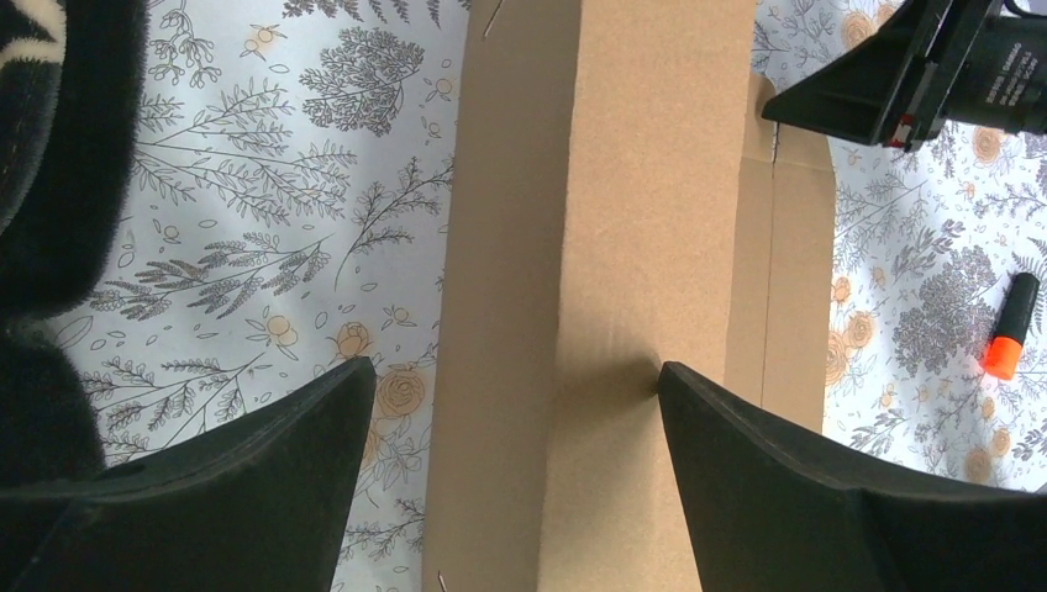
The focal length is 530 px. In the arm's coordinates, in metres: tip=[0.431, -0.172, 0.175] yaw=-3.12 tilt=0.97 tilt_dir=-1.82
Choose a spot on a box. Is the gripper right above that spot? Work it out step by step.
Box: pixel (594, 278)
Spot straight below the gripper: (416, 345)
Error right in the image ≈ 0.017 m
Error up in the image ≈ 0.025 m
Image right, in the arm's axes = (cos(yaw), sin(yaw)) = (cos(-3.12), sin(-3.12)) = (-1.000, -0.022)
Image up, in the arm's axes = (-sin(yaw), cos(yaw)) = (0.022, -1.000)
Move = error right * image right + error up * image up = 0.017 * (-1.000, -0.022) + 0.025 * (0.022, -1.000) = (-0.016, -0.025) m
Target = tip + move = (0.431, -0.172) + (-0.016, -0.025) = (0.415, -0.197) m
Distance to move = sqrt((-0.016)^2 + (-0.025)^2) = 0.030 m
Lined up (within 0.02 m)? 0.030 >= 0.02, so no
